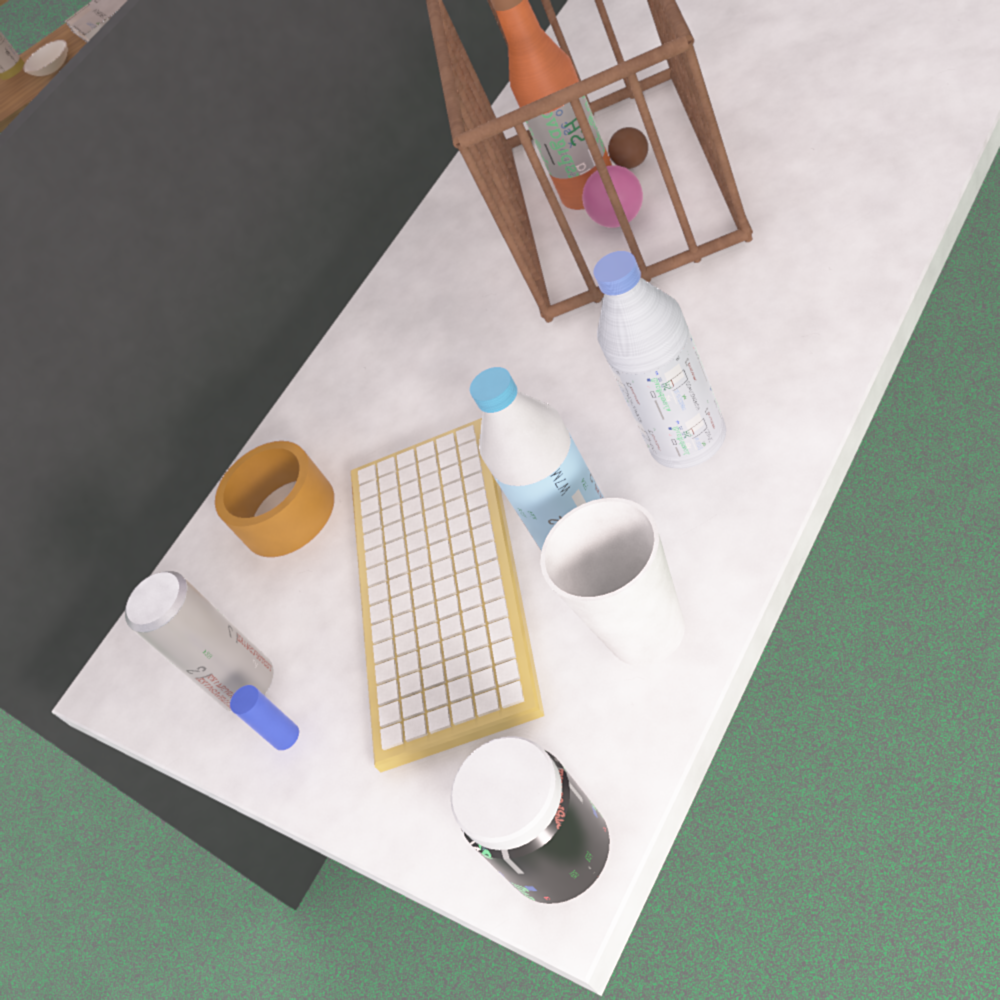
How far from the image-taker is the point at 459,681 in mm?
892

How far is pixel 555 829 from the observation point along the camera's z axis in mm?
717

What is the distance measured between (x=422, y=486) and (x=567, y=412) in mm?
139

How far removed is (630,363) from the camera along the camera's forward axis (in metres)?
0.867

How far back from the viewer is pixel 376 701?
0.915 meters

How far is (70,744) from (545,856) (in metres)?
0.713

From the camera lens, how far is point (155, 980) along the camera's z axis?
1.617 meters

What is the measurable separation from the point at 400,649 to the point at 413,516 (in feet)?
0.422

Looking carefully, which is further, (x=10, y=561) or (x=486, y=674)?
(x=10, y=561)

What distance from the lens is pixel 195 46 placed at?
3.982ft

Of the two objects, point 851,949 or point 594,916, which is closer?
point 594,916

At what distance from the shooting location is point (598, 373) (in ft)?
3.457

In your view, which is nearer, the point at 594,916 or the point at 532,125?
the point at 594,916

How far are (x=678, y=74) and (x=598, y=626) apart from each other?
61.1cm

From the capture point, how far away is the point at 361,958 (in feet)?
4.991

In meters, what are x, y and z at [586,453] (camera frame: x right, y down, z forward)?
(0.071, -0.038, 1.003)

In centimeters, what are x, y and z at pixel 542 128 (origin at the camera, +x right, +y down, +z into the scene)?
(3.9, -34.5, 113.1)

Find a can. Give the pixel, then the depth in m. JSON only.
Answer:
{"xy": [196, 637], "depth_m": 0.905}
